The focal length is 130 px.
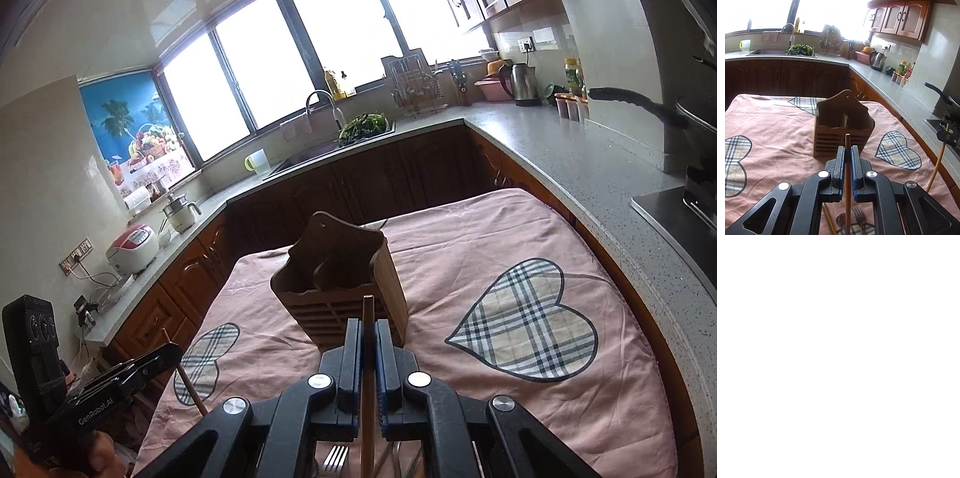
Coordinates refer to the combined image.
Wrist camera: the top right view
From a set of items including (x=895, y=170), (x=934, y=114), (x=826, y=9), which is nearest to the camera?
(x=895, y=170)

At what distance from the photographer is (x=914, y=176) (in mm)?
350

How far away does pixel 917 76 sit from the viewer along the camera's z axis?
2.825ft

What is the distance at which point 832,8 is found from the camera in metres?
1.429

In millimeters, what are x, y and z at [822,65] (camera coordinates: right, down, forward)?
(-212, -532, 1244)

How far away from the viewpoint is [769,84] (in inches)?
46.74

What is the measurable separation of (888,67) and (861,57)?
43.8cm

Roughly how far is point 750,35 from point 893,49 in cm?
194.5

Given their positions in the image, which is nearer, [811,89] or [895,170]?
[895,170]

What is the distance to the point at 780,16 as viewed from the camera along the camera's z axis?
1.283 metres

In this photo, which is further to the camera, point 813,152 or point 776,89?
point 776,89

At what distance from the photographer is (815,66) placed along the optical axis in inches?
48.69

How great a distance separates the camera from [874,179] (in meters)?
0.070

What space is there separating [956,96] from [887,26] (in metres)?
0.991

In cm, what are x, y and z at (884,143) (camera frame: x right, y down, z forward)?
(16.0, 9.8, 46.7)

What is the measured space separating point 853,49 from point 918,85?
105.8 centimetres

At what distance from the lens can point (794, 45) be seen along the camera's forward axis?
1295 millimetres
